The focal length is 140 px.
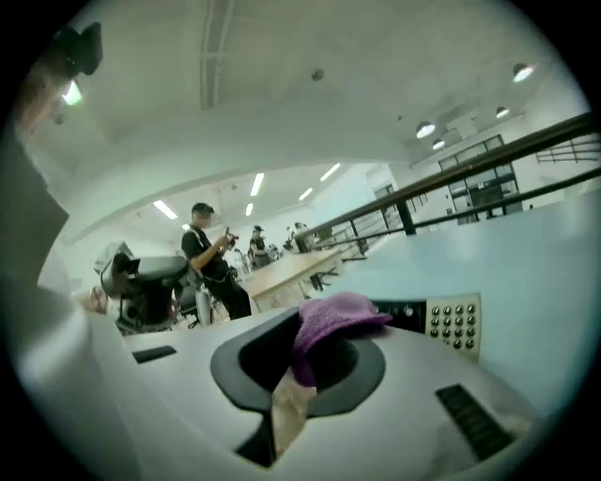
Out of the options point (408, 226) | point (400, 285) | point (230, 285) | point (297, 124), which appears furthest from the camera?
point (297, 124)

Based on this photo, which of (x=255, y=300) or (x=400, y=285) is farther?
(x=255, y=300)

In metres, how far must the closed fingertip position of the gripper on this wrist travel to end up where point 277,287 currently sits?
0.865

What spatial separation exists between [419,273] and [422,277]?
27 millimetres

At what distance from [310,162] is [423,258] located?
258.7cm

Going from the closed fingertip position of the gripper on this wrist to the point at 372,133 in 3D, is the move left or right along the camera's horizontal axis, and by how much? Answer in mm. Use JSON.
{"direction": "right", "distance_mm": 2049}

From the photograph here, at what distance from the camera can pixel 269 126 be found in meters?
2.052

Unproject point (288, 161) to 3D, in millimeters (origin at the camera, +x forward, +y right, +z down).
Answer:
(2210, -241, -1289)

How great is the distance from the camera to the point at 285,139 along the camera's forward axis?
2196 millimetres

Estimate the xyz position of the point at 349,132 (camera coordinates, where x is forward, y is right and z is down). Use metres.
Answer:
(2.935, 1.159, -2.586)

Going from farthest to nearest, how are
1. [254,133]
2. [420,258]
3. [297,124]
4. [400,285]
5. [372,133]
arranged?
[372,133], [297,124], [254,133], [420,258], [400,285]

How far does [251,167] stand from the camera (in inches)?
75.25

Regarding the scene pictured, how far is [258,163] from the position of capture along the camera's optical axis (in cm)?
195.6

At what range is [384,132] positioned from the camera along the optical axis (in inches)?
139.35

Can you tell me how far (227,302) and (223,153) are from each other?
6.437 ft

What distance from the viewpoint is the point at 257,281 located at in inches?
47.64

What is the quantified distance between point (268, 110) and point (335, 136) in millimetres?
1553

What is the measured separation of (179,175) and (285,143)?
5.729 feet

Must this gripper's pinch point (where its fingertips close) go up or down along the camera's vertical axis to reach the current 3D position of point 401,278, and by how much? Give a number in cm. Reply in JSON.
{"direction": "down", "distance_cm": 7.5}

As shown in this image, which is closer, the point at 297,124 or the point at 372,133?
the point at 297,124

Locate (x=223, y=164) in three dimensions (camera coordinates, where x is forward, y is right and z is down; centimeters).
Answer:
(170.0, -110.7, -101.5)

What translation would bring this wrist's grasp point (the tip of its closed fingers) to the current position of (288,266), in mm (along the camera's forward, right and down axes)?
(1266, -134, 235)

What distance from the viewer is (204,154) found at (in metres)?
1.574

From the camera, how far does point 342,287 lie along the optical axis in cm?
49.9

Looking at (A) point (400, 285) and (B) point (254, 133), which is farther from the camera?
(B) point (254, 133)

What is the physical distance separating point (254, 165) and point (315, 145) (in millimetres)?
1354

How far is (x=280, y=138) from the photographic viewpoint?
7.038 ft
